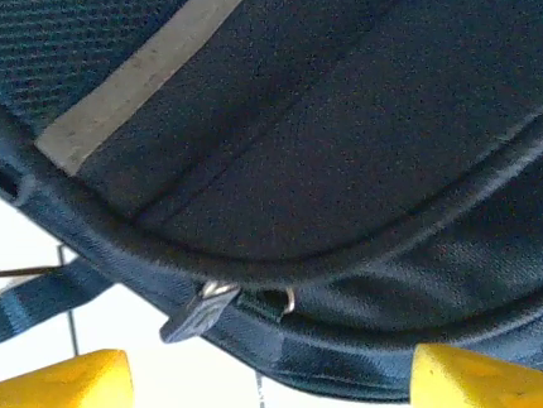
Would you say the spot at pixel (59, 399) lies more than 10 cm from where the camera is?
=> No.
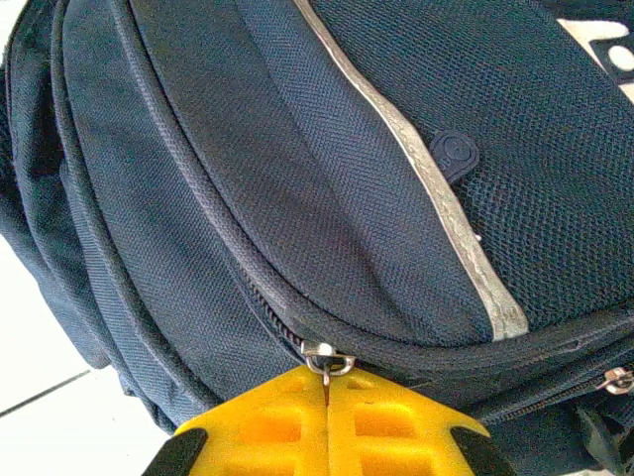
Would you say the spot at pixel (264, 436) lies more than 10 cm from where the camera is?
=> No.
